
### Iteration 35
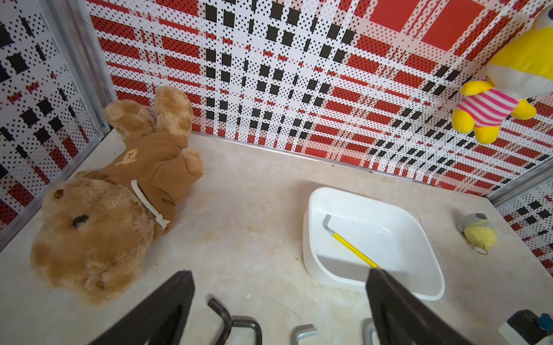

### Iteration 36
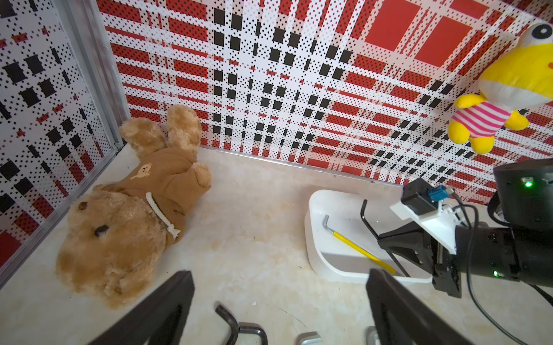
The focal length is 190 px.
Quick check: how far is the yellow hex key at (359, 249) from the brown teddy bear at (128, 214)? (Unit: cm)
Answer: 41.4
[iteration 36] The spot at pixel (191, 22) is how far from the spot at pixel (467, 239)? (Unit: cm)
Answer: 53.7
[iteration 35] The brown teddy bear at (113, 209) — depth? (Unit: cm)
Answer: 22.8
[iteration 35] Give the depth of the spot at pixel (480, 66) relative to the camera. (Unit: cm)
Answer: 40.8
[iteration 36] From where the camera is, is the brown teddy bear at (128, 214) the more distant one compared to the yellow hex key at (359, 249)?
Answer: no
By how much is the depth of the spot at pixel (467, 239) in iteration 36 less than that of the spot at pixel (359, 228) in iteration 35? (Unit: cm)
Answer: 18.9
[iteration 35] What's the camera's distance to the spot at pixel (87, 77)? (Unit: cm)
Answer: 36.8
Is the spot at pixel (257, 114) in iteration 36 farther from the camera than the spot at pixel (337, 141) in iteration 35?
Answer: no
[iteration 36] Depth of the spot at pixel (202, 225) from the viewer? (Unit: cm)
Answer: 36.9
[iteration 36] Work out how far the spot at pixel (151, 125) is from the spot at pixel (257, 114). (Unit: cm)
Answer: 23.3
